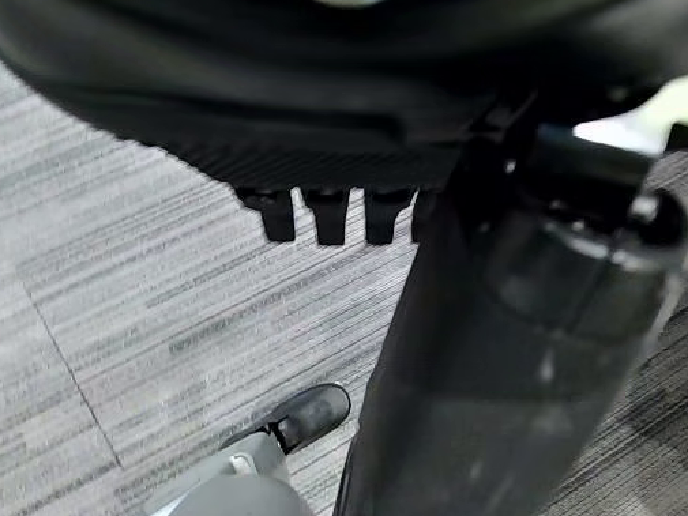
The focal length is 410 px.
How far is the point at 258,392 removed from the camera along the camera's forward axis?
58.5 cm

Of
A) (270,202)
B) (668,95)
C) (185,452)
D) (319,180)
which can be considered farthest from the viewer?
(185,452)

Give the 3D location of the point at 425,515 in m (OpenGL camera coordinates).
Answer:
(0.016, -0.050, -0.075)

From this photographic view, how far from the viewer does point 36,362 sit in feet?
1.89

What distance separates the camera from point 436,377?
0.219 feet

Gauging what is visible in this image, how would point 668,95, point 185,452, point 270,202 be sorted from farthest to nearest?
point 185,452 > point 270,202 > point 668,95

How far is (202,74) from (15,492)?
0.72 metres

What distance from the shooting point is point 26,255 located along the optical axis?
0.61m

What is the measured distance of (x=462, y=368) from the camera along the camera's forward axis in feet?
0.21

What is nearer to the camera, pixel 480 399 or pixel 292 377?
pixel 480 399

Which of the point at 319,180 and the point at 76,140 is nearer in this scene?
the point at 319,180

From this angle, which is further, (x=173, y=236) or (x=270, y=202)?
(x=173, y=236)

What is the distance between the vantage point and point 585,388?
5.7cm

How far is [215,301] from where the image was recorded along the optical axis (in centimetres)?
60.9

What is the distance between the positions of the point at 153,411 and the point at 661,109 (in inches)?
25.37

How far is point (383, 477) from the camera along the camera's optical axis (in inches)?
3.10

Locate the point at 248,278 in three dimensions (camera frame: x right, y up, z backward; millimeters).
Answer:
(-140, -31, -620)

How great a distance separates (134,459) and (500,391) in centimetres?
63.8

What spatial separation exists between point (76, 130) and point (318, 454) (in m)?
0.59

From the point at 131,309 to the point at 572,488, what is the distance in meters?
0.71

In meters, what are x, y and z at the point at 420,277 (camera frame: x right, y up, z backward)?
(0.013, -0.003, -0.070)

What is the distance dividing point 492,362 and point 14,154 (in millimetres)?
780

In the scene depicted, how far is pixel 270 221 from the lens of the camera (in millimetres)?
140
